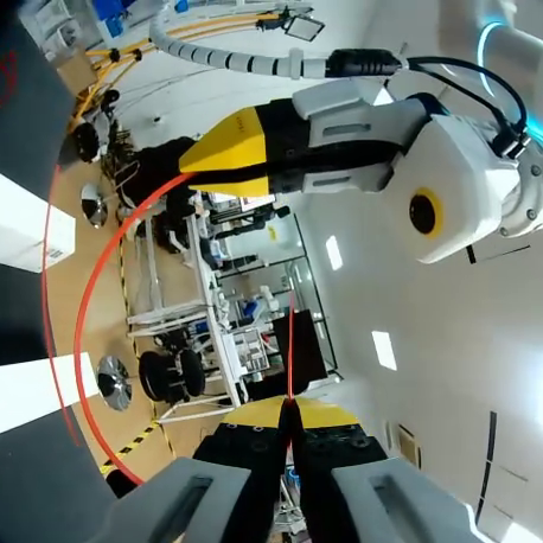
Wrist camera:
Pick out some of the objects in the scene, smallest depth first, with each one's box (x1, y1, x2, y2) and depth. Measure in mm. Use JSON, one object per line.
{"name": "black office chair", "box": [139, 349, 205, 405], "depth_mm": 1485}
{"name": "white metal workbench", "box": [127, 216, 244, 423], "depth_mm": 1905}
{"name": "black monitor", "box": [273, 311, 327, 392], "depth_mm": 2060}

